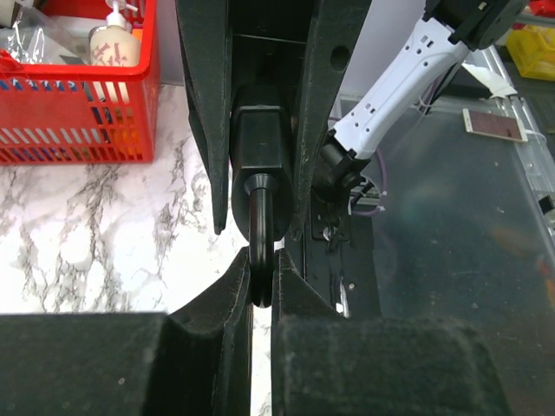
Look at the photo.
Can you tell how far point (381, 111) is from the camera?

I'd say 46.9 cm.

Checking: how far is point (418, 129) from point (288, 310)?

They're about 78.9 cm apart.

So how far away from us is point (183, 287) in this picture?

About 52.9 cm from the camera.

